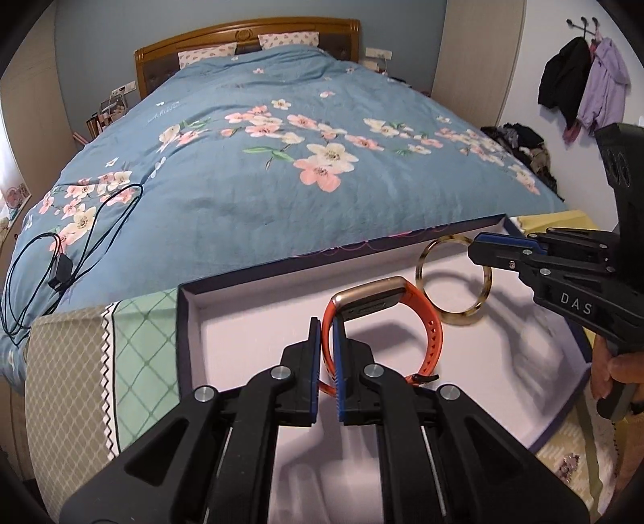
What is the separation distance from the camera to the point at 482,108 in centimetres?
143.1

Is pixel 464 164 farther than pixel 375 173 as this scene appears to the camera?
Yes

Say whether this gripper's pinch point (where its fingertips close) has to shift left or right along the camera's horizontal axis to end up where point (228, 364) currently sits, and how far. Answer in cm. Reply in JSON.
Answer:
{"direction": "left", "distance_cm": 6.1}

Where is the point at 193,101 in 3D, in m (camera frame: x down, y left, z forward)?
(-0.529, 0.440, 0.621)

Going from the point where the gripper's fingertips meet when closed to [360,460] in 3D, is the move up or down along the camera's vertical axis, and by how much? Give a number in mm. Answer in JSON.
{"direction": "down", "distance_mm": 81}

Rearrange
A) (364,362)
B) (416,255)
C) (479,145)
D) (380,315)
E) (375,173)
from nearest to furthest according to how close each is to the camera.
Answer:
1. (364,362)
2. (380,315)
3. (416,255)
4. (375,173)
5. (479,145)

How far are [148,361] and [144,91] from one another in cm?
220.1

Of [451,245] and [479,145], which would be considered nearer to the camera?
[451,245]

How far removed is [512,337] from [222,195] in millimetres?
379

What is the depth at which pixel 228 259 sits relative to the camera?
296 mm

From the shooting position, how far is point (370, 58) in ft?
5.300

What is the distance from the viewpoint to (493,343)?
0.502 ft

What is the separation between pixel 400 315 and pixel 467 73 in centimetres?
236.5

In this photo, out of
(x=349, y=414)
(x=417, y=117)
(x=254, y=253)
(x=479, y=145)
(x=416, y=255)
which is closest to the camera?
(x=349, y=414)

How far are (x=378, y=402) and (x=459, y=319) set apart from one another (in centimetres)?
13.2

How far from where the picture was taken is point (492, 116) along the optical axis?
1.370 metres

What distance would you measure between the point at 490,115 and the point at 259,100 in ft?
5.976

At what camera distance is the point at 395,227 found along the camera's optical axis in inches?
14.32

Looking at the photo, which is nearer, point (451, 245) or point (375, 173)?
point (451, 245)

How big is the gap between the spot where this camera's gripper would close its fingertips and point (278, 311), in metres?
0.046

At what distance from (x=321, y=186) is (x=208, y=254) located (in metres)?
0.185

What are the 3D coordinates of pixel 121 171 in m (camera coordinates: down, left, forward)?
(-0.247, 0.573, 0.490)

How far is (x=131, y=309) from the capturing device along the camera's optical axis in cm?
15.1

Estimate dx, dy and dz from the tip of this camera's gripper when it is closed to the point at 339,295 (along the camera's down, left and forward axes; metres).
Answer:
(-0.016, -0.008, 0.002)

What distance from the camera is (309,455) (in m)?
0.108

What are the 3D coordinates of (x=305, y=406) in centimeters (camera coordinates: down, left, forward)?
(4.3, 0.6, 6.3)

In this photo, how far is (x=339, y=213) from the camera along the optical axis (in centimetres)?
34.5
